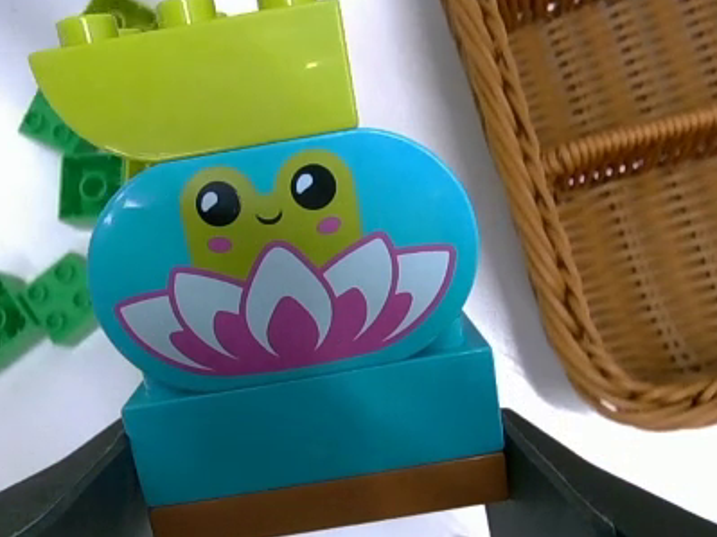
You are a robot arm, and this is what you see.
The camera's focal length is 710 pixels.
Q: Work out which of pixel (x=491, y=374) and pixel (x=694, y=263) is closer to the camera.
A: pixel (x=491, y=374)
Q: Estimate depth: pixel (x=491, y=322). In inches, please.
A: 12.4 inches
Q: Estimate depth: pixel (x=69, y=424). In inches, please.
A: 12.8 inches
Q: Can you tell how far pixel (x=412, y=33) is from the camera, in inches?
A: 13.4 inches
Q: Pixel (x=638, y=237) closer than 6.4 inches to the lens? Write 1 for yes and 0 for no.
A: 0
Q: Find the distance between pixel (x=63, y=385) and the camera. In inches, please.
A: 13.0 inches
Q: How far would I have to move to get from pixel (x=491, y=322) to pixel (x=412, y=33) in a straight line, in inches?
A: 5.6 inches
